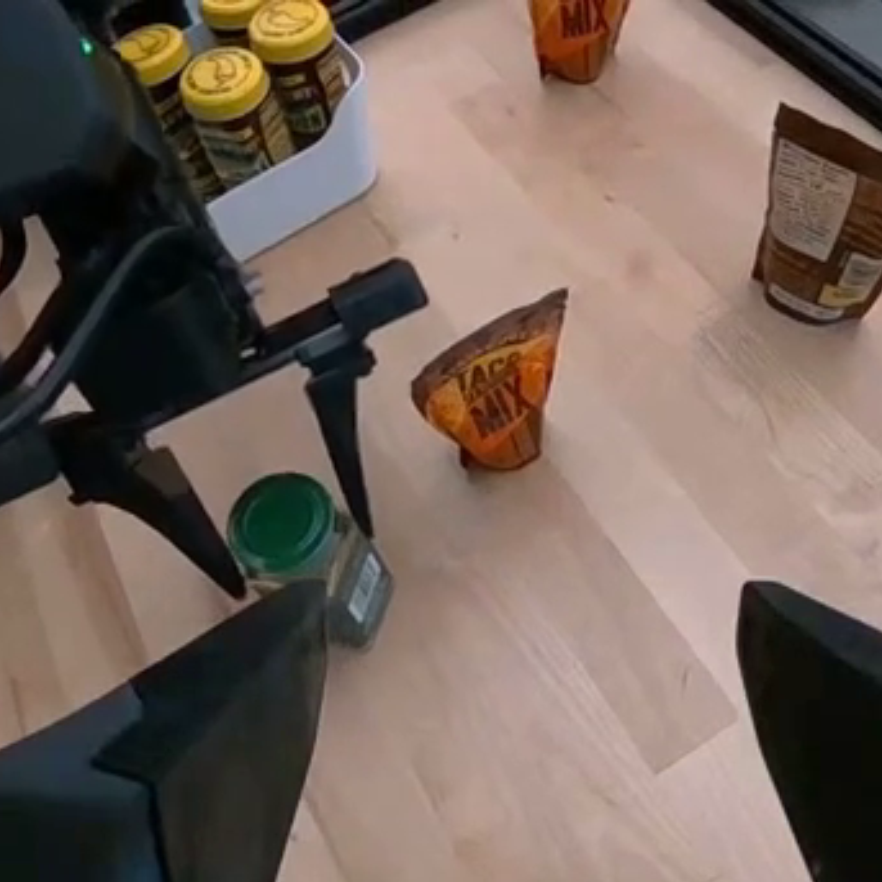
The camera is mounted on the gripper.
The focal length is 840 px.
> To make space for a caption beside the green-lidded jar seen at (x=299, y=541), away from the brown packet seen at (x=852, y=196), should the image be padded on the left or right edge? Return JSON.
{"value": "left"}
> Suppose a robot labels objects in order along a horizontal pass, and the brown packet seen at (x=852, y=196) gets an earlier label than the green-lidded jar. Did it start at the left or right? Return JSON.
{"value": "right"}
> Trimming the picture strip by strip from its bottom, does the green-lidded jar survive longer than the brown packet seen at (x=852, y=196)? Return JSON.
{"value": "no"}
